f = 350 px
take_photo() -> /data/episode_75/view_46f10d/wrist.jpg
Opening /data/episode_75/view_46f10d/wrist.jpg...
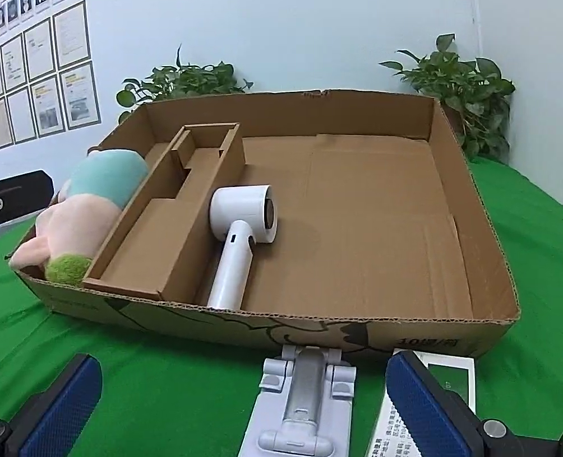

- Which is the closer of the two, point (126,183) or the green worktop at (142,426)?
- the green worktop at (142,426)
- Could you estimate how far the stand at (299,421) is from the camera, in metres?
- ~0.19 m
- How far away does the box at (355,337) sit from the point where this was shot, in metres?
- ~0.22 m
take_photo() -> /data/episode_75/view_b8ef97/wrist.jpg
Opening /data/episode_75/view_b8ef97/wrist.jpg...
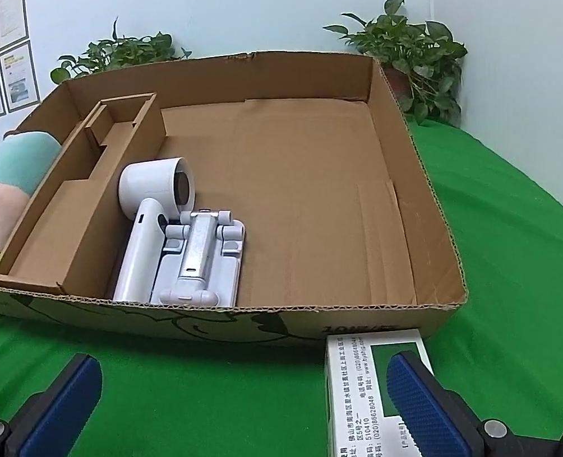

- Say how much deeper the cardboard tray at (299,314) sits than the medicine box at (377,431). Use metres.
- ~0.04 m
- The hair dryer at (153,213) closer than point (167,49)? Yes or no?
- yes
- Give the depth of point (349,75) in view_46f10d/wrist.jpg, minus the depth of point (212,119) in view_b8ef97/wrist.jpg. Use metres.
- 0.70 m
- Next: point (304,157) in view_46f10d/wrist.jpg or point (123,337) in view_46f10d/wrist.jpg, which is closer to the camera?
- point (123,337) in view_46f10d/wrist.jpg
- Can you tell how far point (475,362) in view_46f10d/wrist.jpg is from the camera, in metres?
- ~0.24 m
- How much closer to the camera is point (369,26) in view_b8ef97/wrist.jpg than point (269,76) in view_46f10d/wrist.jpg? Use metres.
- 0.24 m
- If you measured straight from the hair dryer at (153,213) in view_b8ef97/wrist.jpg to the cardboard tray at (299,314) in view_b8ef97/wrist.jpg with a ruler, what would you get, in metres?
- ~0.15 m
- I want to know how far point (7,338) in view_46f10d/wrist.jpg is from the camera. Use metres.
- ~0.26 m
